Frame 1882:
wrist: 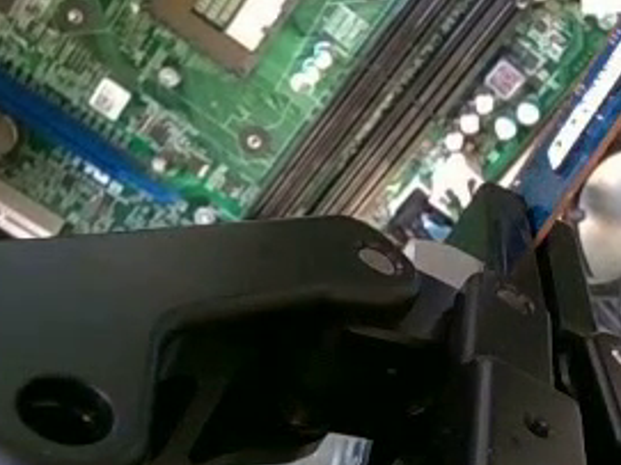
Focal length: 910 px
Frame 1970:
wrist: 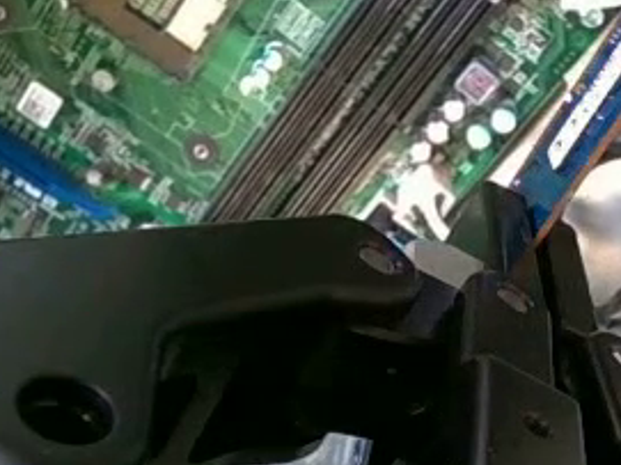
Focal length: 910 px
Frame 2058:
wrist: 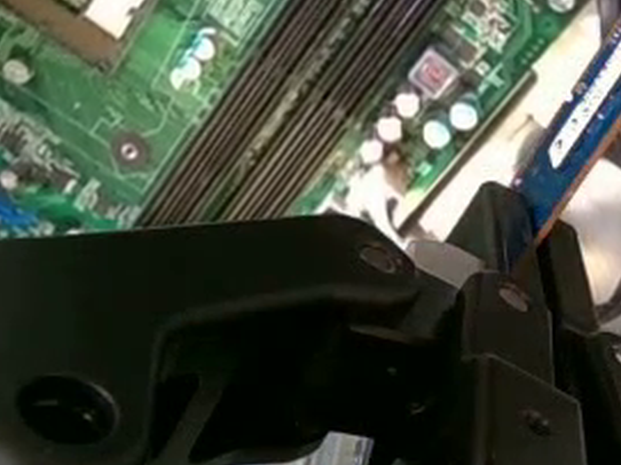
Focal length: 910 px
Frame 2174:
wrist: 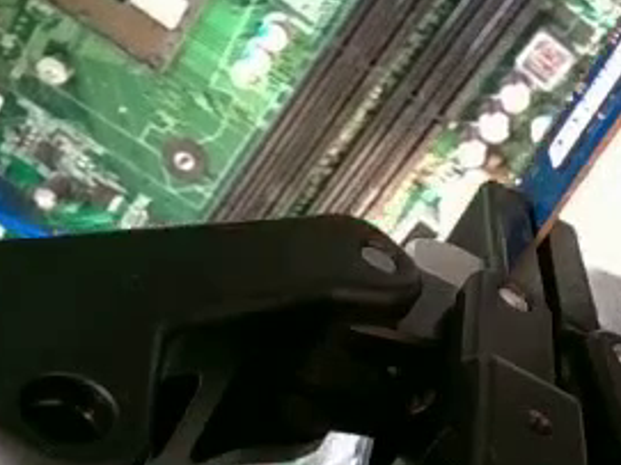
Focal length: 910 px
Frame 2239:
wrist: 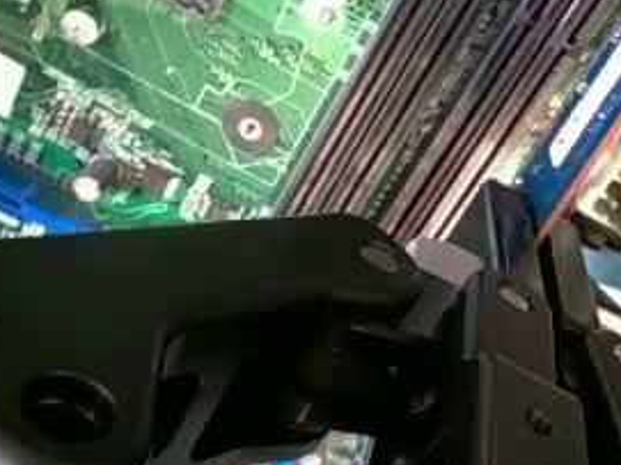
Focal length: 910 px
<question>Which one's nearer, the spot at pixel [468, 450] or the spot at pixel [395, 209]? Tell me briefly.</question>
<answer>The closer one is the spot at pixel [468, 450].</answer>
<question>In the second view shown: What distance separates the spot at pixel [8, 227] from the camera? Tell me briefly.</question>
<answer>About 0.351 m from the camera.</answer>
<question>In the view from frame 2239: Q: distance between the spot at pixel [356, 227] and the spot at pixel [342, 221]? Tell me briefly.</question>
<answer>Roughly 0.002 m in a straight line.</answer>
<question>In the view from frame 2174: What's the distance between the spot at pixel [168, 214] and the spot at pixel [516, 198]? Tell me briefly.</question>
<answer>approx 0.130 m</answer>
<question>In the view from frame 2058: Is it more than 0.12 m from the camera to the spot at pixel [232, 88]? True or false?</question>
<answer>true</answer>
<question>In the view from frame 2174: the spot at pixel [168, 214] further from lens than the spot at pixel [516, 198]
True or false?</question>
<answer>true</answer>
